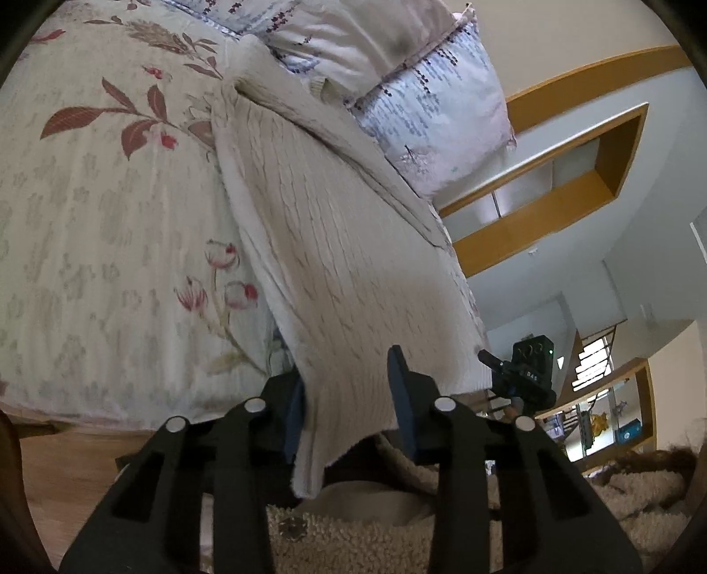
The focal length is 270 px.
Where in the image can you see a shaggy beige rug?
(354, 543)

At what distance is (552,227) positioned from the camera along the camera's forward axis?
1540mm

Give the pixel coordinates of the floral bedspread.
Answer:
[89, 221]

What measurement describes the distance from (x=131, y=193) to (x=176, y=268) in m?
0.042

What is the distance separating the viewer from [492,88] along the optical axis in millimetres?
468

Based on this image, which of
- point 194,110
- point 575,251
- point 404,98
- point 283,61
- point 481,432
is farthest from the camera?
point 575,251

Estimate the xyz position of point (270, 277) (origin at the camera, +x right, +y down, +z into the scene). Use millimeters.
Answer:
(-36, -5, 115)

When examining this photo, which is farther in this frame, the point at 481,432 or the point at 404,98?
the point at 404,98

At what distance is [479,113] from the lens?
517mm

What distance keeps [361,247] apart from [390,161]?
466mm

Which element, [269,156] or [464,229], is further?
[464,229]

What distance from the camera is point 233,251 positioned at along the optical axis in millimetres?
121

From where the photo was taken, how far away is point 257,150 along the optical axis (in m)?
0.159

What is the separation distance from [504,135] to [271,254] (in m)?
0.824

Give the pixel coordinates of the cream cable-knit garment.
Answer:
(336, 247)

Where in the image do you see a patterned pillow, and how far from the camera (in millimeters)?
(442, 102), 474 millimeters

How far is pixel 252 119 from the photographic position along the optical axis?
169 mm

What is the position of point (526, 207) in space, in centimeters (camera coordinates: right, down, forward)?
(129.4, -60.7, 165.3)

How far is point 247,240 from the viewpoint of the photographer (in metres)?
0.118

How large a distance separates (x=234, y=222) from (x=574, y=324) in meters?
4.994

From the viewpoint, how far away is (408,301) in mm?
266
